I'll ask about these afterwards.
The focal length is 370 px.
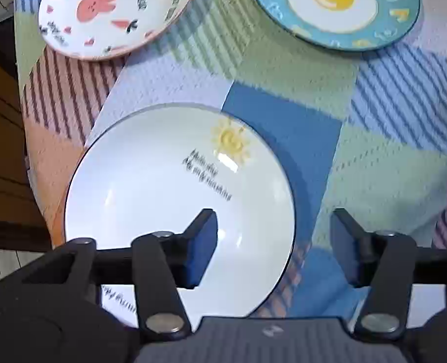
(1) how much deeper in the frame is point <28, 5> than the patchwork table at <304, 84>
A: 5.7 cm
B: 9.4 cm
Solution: A
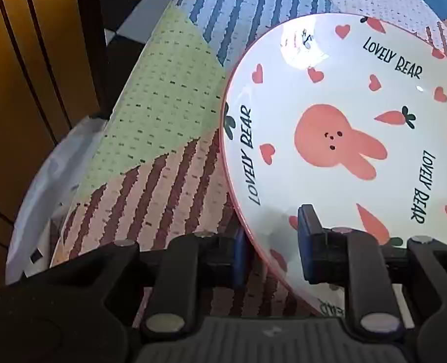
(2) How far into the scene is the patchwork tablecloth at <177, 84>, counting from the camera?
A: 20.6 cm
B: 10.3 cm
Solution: A
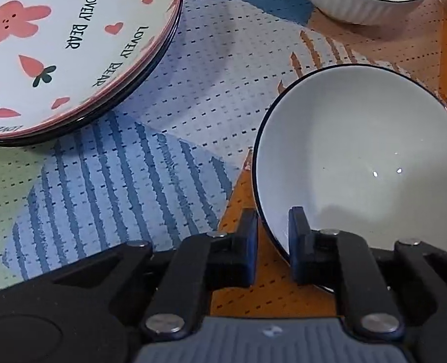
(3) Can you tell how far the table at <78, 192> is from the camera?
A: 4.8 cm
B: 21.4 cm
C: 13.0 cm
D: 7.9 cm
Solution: B
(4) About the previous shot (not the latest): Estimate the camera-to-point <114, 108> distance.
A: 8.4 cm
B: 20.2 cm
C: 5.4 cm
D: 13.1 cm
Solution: B
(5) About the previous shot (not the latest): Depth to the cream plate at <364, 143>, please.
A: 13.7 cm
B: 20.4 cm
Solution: B
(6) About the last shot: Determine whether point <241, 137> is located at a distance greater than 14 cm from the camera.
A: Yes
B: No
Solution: A
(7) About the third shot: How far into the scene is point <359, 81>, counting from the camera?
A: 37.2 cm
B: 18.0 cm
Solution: B
